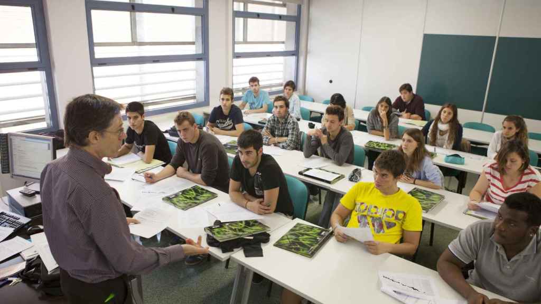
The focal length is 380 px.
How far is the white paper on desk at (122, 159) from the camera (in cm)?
396.3
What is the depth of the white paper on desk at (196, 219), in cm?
271.3
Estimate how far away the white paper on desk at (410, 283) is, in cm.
202.7
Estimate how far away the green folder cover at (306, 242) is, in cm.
243.4
